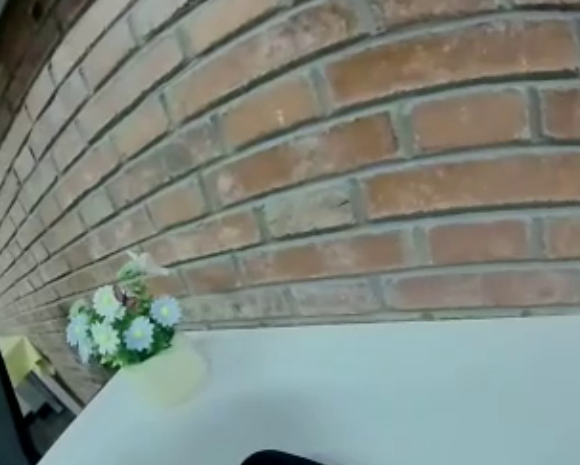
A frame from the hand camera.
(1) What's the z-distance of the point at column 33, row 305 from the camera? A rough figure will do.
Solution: 34 inches
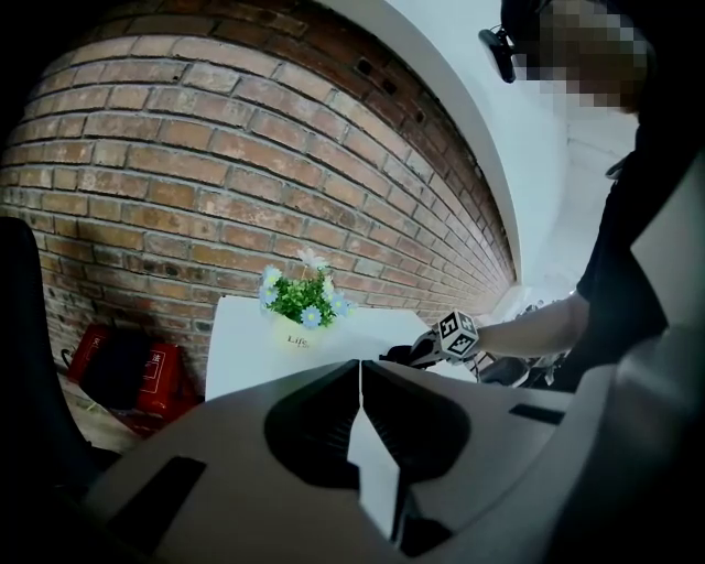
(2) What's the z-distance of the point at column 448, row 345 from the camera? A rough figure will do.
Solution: 13 inches
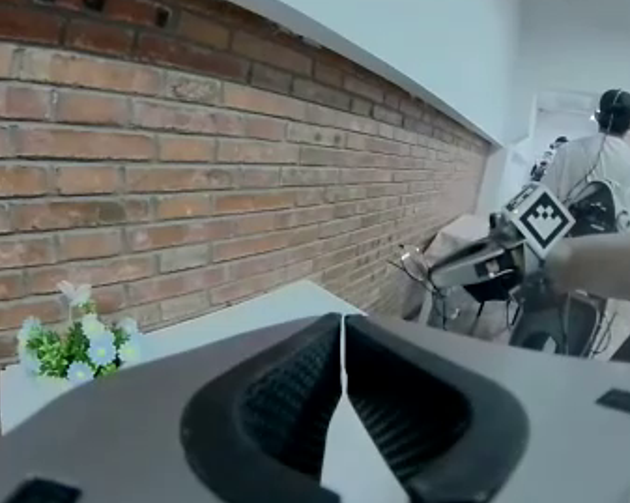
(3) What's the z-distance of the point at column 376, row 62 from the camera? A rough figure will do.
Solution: 24 inches
